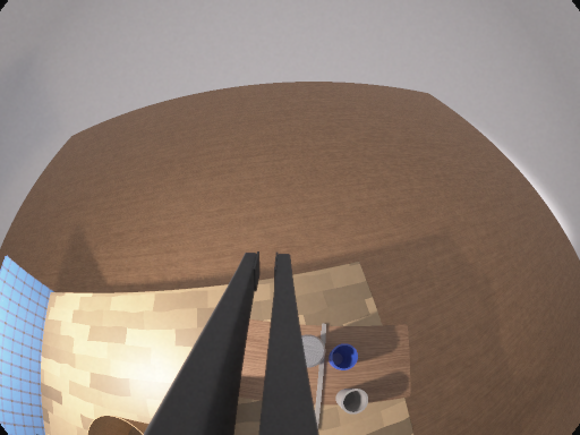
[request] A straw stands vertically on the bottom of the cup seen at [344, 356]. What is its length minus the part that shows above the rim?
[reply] roughly 7.7 centimetres
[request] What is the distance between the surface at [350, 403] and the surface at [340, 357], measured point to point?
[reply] roughly 12.3 centimetres
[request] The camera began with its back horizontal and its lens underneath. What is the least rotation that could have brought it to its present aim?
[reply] roughly 39°
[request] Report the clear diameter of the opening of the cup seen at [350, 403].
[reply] roughly 4.8 centimetres
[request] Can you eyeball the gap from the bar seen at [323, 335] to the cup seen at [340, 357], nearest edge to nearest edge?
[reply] roughly 1.0 centimetres
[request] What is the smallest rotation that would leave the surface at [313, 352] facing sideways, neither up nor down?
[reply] roughly 90°
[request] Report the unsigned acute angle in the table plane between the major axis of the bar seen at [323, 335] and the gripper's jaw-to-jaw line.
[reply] roughly 85°
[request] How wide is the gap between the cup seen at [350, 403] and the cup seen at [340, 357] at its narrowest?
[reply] roughly 4.5 centimetres
